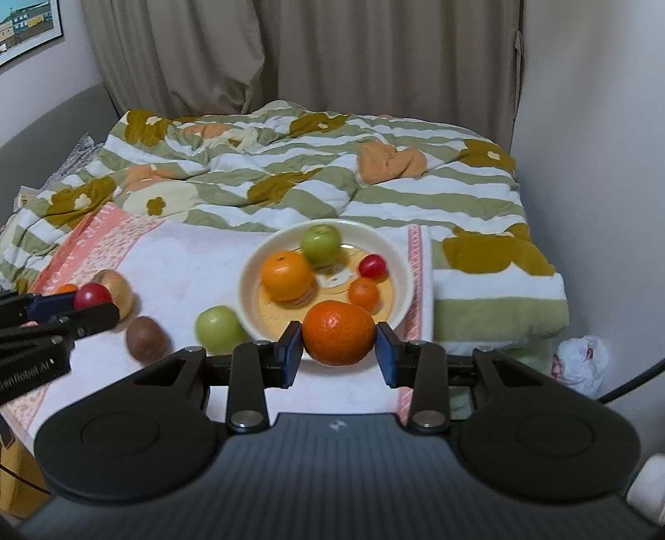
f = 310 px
Query: Within the camera frame, is the small red fruit at [373, 266] situated up or down from the white plastic bag at [580, 366]?
Result: up
Query: Against the white plastic bag at [580, 366], is the green apple at [321, 244] positioned right or left in this shot?
Result: left
Query: For the small orange fruit at [364, 292] to reach the location of the small red fruit at [373, 266], what distances along the camera's left/right, up/down and forward/back are needed? [metres] A rough figure will do.
Result: right: 0.01m; up: 0.03m; forward: 0.03m
Query: Compared with the orange mandarin, is the green apple at [321, 244] closer to the camera or farther from it?
Result: farther
Query: For grasp planning: is the width of the green apple at [321, 244] less than 0.02m?
Result: no
Query: how far and which way, in camera directions (left/right, up/down, forward/back), is the kiwi at [146, 337] from the small orange fruit at [364, 292]? [metres] A rough figure will do.
Result: left: 0.24m; down: 0.05m; back: 0.04m
